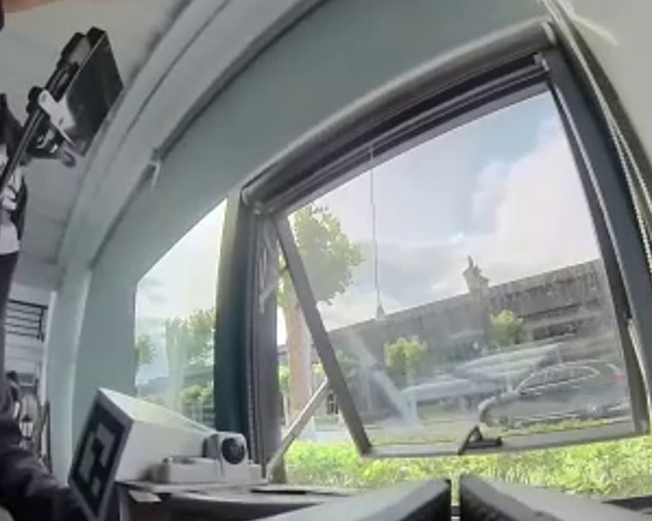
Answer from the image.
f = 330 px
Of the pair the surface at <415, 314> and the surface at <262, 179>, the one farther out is the surface at <262, 179>.
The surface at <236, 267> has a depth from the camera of 90.6 cm.
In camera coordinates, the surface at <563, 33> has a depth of 41.7 cm.
